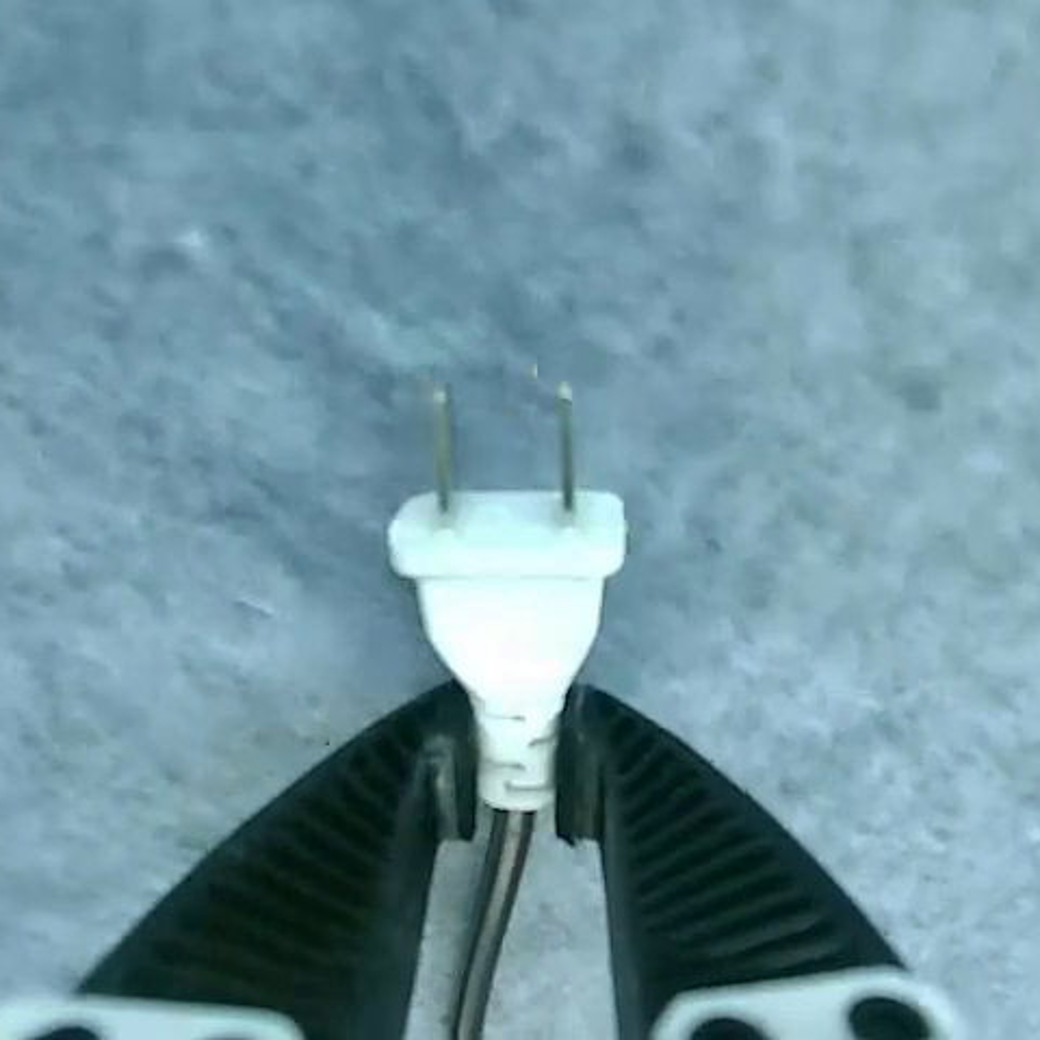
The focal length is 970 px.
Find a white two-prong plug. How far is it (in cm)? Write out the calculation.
Pixel: (510, 568)
Edges: (390, 555), (600, 617)
Span in the image = √((600 − 390)² + (617 − 555)²) = 219 px
Physical span ≈ 2.4 cm
Distance from the camera = focal length × physical span / span in the image = 970 × 2.4 / 219 = 10.6 cm
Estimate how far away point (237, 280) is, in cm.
9.8
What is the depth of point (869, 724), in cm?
12.1
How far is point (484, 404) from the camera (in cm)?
10.3
